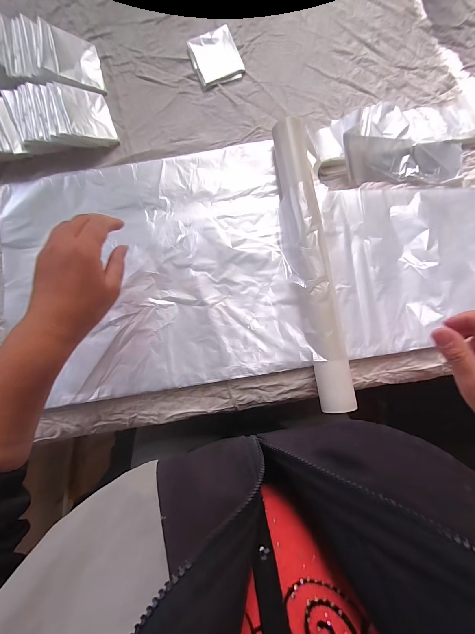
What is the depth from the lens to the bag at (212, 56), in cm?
42.5
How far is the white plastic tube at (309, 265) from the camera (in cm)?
35.3
